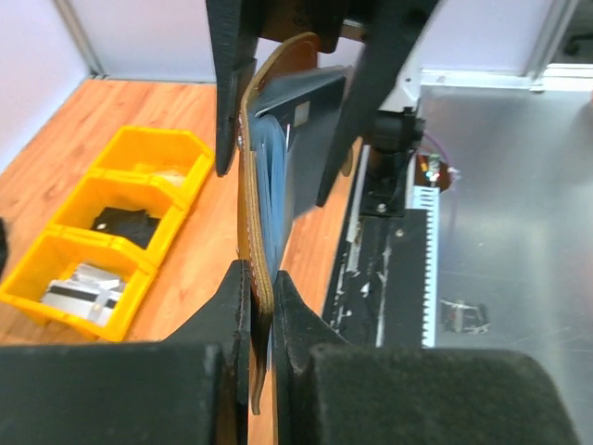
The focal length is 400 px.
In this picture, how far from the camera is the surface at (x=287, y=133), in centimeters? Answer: Roughly 16.3 centimeters
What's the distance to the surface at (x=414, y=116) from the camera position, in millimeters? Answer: Roughly 563 millimeters
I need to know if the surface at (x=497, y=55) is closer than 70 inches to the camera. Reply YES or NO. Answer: YES
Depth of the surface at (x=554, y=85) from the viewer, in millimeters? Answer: Roughly 784 millimeters
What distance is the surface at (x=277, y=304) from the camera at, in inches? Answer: Roughly 4.1 inches
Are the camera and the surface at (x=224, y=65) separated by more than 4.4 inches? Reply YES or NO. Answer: YES
